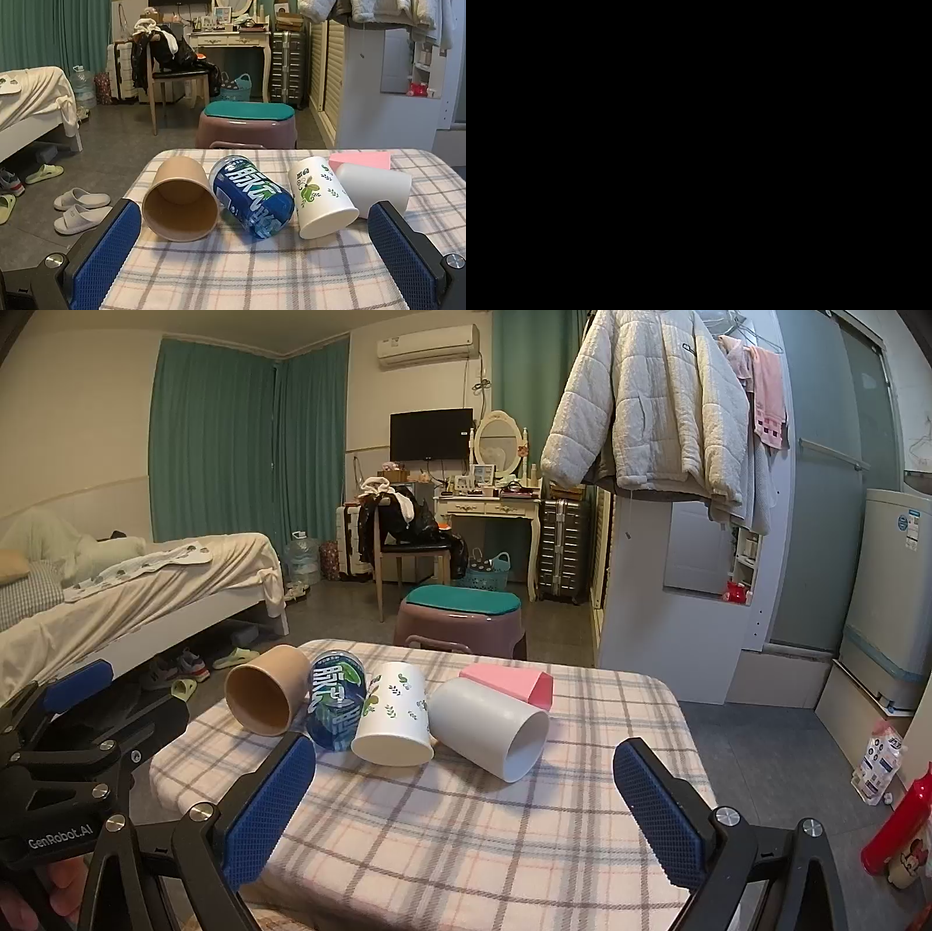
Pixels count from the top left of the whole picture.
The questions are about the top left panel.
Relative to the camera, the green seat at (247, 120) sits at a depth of 87 cm.
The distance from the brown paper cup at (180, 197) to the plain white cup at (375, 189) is 25 cm.
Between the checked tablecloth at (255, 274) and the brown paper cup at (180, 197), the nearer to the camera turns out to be the checked tablecloth.
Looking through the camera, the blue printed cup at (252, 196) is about 29 cm away.
